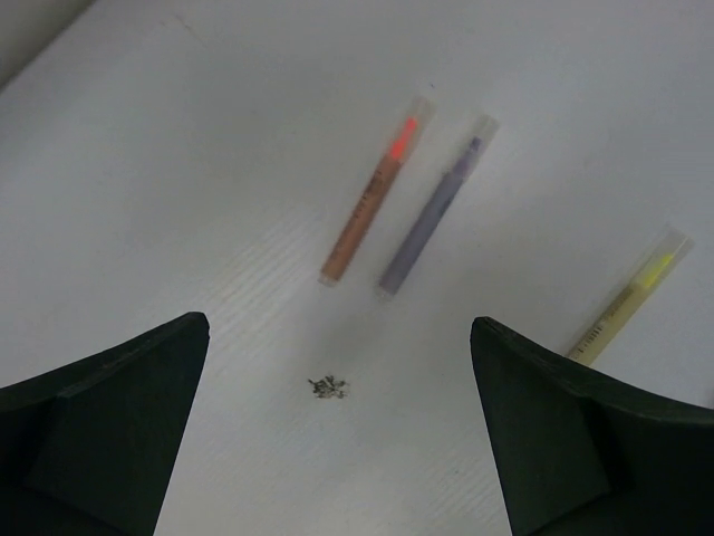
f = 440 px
To get my fingers lined up with the yellow-ended highlighter, which way and how far do I move sideways? Measure in mm. Tell me briefly.
Answer: Best guess: 195 millimeters right.
How far must the jaws travel forward to reach the level of the yellow-ended highlighter? Measure in mm. Tell me briefly.
Answer: Approx. 93 millimeters.
